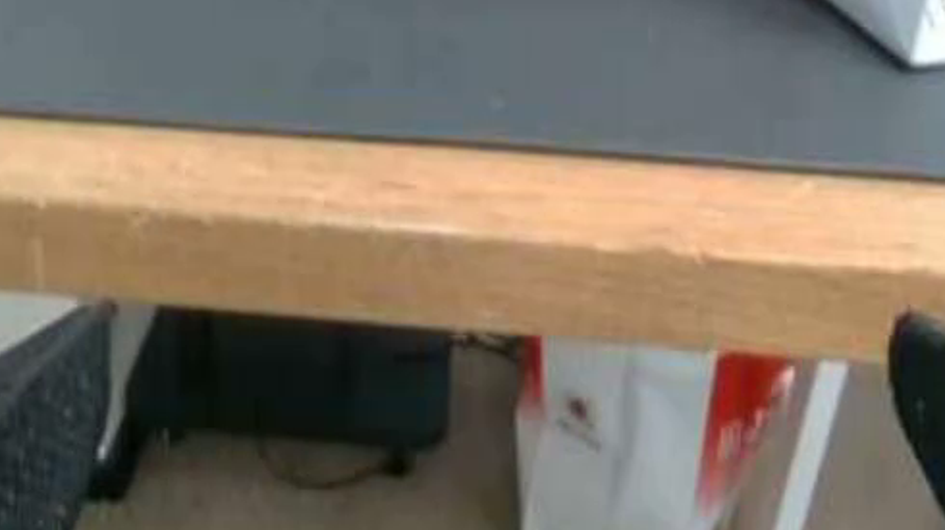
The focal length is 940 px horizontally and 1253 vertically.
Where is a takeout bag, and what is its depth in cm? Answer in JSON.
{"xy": [639, 436], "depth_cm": 105.3}
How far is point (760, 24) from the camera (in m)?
0.304
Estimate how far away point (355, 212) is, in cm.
22.9
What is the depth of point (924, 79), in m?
0.280
